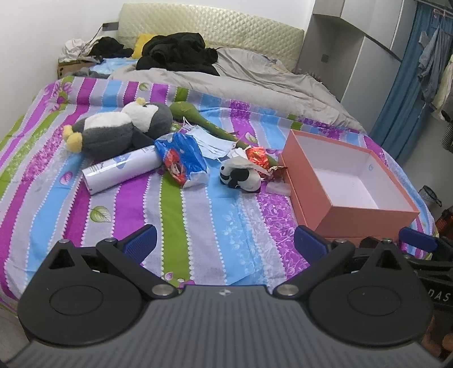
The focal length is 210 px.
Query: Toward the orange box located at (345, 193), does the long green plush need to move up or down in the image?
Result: down
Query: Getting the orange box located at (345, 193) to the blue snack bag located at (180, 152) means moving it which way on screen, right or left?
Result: left
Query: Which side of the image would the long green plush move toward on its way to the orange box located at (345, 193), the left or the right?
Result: right
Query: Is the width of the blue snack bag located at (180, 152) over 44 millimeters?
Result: yes
